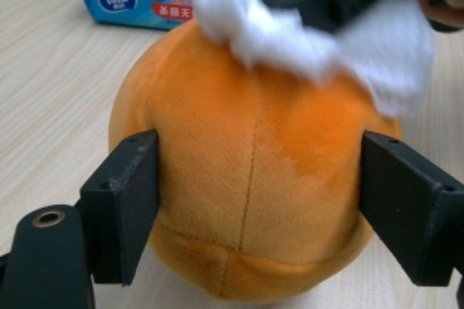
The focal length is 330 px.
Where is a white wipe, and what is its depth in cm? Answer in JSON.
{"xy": [382, 47], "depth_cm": 9.3}
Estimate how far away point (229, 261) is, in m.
0.086
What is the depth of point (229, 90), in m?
0.081
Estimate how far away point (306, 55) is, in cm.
8.0
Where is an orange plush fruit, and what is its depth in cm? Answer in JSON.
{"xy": [261, 229], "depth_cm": 8.3}
